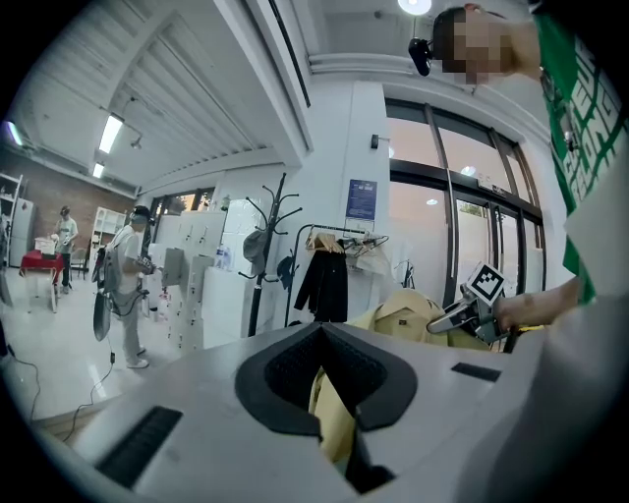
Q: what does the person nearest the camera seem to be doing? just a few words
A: handling a yellow garment with grippers
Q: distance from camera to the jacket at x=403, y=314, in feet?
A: 1.0
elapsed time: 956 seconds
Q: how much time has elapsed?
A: 956 seconds have elapsed.
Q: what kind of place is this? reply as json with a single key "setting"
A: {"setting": "indoor room with white walls and large windows"}
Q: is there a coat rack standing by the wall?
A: yes, there's a dark coat rack standing by the wall.
